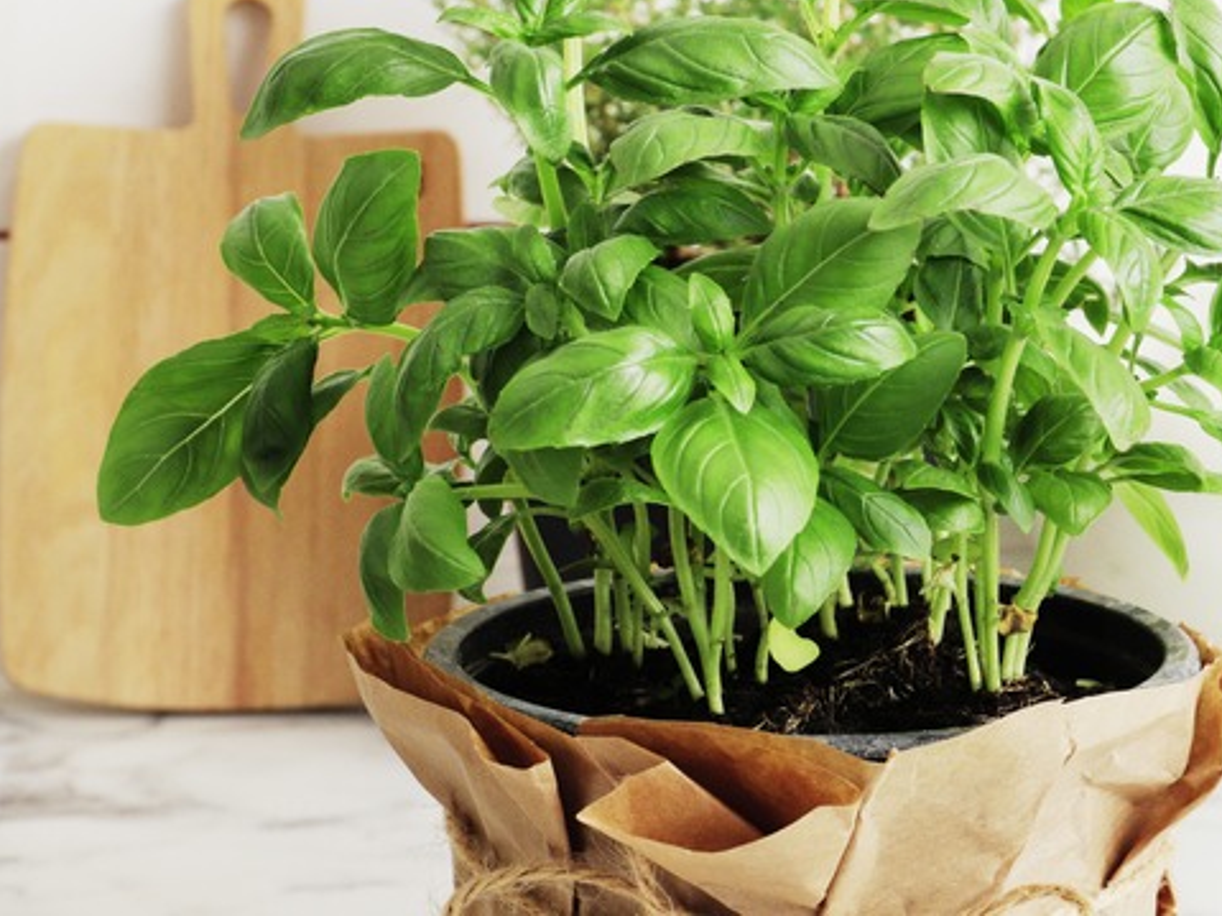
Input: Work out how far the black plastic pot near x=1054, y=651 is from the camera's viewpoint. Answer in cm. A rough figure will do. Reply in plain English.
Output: The black plastic pot near x=1054, y=651 has a depth from the camera of 62 centimetres.
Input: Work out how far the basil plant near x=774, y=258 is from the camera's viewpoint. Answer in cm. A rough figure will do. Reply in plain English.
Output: The basil plant near x=774, y=258 has a depth from the camera of 55 centimetres.
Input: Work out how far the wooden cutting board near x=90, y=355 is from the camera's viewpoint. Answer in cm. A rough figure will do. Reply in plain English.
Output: The wooden cutting board near x=90, y=355 has a depth from the camera of 86 centimetres.
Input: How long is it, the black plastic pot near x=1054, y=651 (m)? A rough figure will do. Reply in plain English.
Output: The real-world length of the black plastic pot near x=1054, y=651 comes to approximately 0.13 metres.
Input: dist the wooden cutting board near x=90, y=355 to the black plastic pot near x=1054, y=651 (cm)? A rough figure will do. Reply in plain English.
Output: The distance from the wooden cutting board near x=90, y=355 to the black plastic pot near x=1054, y=651 is 34 centimetres.
